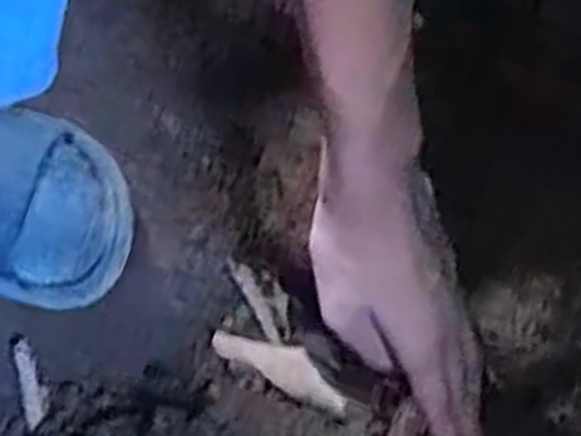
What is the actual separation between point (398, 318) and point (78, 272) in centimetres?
19.5

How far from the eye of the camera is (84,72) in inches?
24.61

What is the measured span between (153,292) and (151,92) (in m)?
0.12

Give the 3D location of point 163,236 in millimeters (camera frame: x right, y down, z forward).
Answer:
(-76, 11, 605)

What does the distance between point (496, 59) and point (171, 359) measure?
262 millimetres

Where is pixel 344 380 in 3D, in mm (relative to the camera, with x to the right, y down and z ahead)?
(31, 94, 574)

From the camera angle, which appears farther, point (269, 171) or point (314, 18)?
point (269, 171)

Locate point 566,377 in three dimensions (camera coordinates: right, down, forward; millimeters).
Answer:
(140, 81, 501)

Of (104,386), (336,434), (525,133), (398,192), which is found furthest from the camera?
(104,386)

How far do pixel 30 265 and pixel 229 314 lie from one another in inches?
4.60

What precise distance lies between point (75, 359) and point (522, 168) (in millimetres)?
298

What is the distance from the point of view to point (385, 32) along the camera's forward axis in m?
0.40

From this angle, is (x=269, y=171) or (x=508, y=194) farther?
(x=269, y=171)

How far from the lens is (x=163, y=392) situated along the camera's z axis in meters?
0.59

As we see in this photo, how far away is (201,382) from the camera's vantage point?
59.2 centimetres

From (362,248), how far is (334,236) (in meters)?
0.01

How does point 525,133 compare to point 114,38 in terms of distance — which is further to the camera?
point 114,38

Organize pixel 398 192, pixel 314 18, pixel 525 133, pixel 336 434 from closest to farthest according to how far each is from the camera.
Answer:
1. pixel 314 18
2. pixel 398 192
3. pixel 525 133
4. pixel 336 434

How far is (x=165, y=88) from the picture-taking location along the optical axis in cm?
61.7

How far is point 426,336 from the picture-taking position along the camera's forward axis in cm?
47.1

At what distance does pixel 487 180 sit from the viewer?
0.51 meters

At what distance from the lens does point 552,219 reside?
0.49m

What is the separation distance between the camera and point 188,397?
1.924ft
